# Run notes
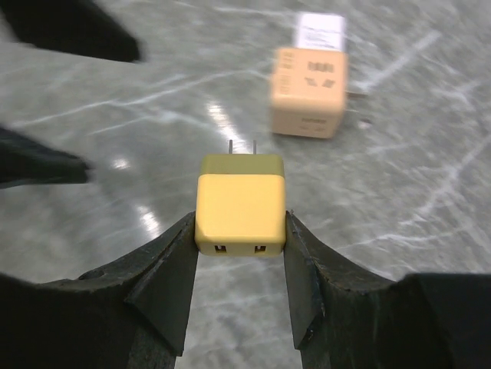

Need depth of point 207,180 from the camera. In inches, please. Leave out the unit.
5.5
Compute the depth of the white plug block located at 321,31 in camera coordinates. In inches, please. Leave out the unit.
10.8
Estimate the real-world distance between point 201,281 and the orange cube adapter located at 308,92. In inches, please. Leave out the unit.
7.1
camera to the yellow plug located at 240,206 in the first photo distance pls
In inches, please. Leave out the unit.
5.2
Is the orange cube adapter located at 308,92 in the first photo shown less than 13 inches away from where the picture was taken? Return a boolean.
True
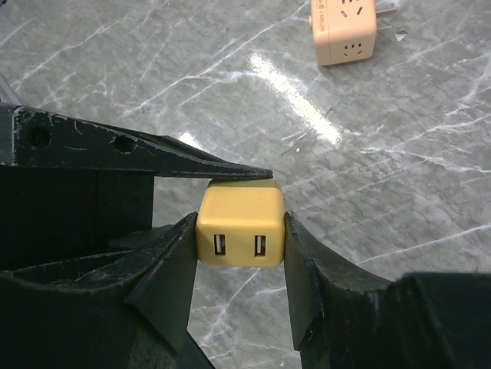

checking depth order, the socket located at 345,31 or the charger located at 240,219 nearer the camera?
charger
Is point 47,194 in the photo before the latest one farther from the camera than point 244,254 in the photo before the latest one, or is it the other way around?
point 47,194 in the photo before the latest one
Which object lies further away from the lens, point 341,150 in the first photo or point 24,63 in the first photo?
point 24,63 in the first photo
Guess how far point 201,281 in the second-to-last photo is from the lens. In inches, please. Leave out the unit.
10.3
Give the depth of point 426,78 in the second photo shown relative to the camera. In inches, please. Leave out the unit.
12.1
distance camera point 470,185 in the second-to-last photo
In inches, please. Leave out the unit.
10.4
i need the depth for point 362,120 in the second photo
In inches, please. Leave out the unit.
12.8
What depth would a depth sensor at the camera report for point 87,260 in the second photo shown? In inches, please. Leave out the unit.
5.1
